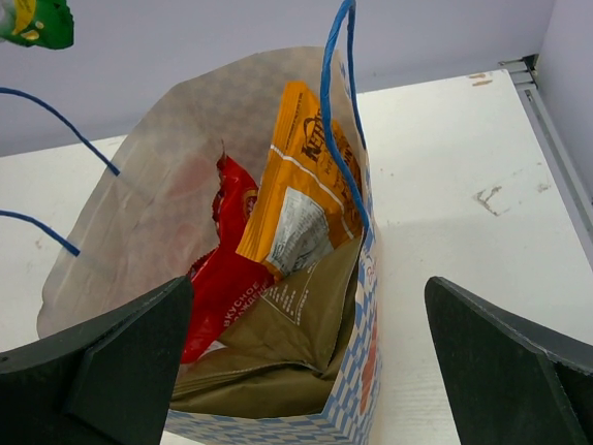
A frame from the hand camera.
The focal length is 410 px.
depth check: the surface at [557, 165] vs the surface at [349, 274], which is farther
The surface at [557, 165]

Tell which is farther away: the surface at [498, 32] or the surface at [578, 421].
The surface at [498, 32]

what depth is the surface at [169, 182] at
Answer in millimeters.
373 millimeters

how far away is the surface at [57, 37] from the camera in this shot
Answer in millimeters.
233 millimeters

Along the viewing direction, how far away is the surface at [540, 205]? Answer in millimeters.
512 millimeters

